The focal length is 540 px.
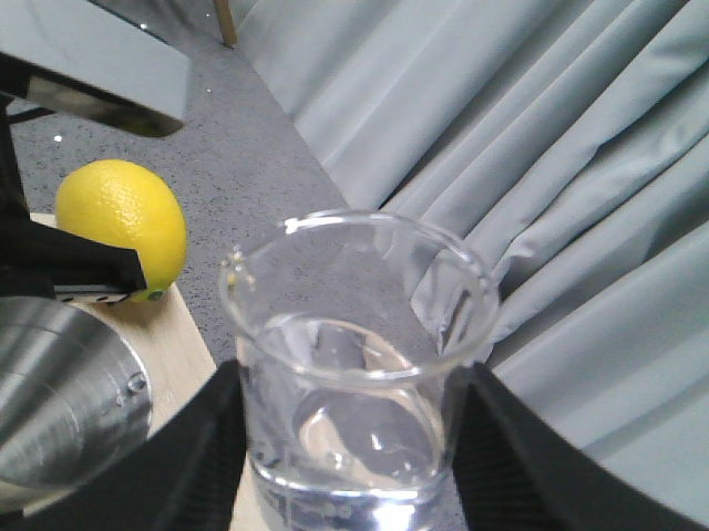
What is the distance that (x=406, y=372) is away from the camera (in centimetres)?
9.3

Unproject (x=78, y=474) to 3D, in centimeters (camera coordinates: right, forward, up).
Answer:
(-6.2, 12.2, -4.9)

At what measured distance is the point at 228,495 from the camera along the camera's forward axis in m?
0.094

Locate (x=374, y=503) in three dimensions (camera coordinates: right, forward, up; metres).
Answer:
(0.003, 0.107, -0.049)

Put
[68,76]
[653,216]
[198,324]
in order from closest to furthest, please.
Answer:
[68,76] < [198,324] < [653,216]

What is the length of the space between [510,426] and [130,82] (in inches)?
4.99

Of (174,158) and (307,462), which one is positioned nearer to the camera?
(307,462)

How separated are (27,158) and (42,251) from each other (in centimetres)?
22.6

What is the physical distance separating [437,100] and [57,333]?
1.805 feet

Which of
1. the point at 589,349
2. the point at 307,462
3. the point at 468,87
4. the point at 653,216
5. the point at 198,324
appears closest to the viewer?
the point at 307,462

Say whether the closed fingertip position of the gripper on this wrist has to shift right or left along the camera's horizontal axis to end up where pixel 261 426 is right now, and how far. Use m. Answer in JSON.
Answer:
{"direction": "left", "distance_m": 0.019}

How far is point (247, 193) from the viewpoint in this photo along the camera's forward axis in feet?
1.777

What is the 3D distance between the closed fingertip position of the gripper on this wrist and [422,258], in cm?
3.9

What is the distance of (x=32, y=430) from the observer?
127mm

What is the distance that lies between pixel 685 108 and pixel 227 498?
1.735 feet

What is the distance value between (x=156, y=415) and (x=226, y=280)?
210 millimetres

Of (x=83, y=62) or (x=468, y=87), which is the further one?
(x=468, y=87)

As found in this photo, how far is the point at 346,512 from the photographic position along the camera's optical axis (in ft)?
0.357

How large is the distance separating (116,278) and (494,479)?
0.593 ft

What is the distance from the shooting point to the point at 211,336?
371mm

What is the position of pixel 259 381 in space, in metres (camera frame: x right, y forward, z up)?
(-0.018, 0.097, -0.023)

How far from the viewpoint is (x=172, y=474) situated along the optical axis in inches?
2.90

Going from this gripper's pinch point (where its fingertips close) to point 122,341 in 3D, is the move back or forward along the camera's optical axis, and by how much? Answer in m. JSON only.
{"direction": "forward", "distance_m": 0.031}

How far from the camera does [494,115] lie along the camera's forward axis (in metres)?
0.576

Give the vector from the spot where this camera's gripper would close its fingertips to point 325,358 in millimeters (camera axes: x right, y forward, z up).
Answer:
(-9, 20, 5)

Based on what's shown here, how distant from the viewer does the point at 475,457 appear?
10.1 centimetres

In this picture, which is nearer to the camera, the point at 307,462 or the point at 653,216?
the point at 307,462
